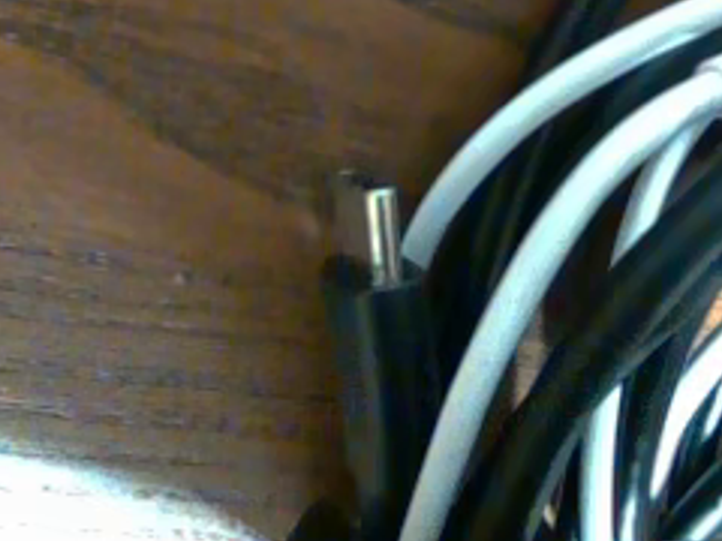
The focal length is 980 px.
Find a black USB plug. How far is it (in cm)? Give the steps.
Pixel: (371, 287)
Edge pixels: (360, 176), (405, 510)
Span in pixels = √((405 − 360)² + (510 − 176)²) = 337 px
Actual span ≈ 2.6 cm
Depth = focal length × actual span ÷ span in pixels = 980 × 2.6 ÷ 337 = 7.6 cm
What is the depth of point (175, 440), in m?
0.086
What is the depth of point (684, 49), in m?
0.079
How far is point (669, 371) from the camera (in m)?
0.079
